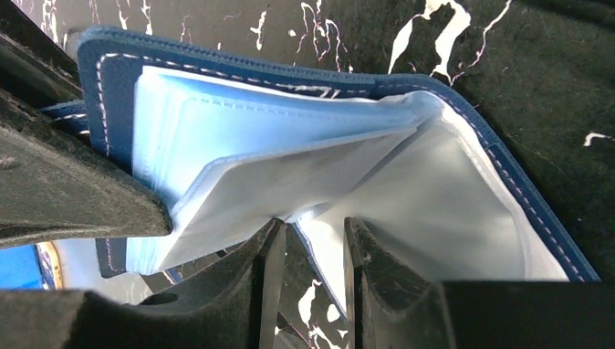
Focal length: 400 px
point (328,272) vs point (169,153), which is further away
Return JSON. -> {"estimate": "point (328,272)"}
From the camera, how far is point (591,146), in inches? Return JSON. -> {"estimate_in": 3.6}
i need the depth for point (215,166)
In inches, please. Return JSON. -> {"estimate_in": 3.5}
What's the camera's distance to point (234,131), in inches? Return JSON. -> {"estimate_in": 3.3}
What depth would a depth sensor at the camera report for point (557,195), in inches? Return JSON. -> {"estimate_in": 3.9}
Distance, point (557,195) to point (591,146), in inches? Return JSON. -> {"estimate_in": 0.6}
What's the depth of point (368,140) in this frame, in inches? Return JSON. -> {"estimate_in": 3.8}
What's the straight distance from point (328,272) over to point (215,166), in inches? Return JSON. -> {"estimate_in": 3.8}
